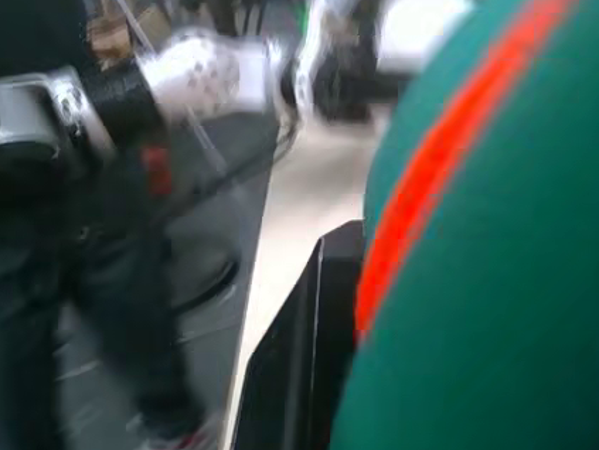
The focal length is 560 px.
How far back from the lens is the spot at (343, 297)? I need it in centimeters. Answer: Maybe 7.4 centimeters.
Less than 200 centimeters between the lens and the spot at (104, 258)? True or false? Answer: true
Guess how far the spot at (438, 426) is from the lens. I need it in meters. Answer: The camera is 0.052 meters from the spot at (438, 426).
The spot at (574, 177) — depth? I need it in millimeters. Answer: It's 46 millimeters away.
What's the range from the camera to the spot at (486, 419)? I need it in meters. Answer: About 0.050 meters.
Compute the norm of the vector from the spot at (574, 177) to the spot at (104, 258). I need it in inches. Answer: My estimate is 32.9 inches.
